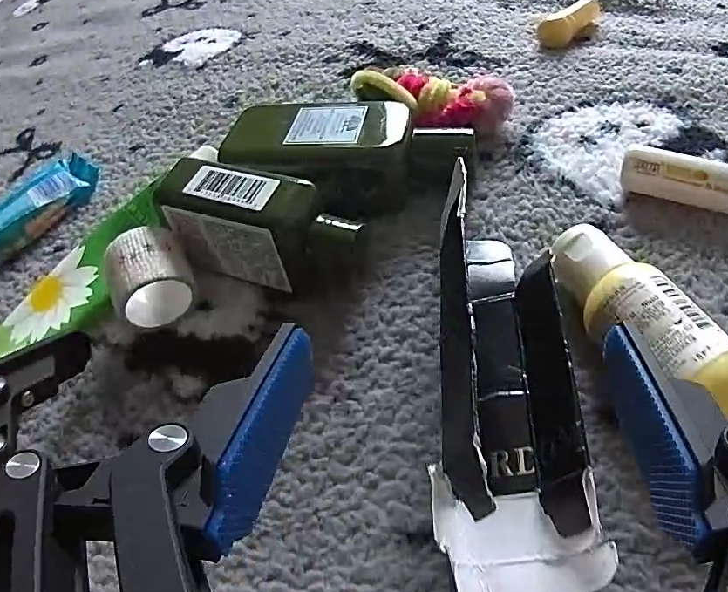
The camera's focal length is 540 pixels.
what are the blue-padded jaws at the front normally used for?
gripping and picking things up
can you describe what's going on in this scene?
a gripper with blue pads is reaching over a grey patterned rug scattered with small items. there are dark green bottles, a bottle of something yellow, an opened black box, a whitish roll and some colourful packets. a knotted pink and yellow thing lies further back.
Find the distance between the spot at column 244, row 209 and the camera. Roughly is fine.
179 mm.
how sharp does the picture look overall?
a bit soft and grainy
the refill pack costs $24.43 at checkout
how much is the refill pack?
$24.43
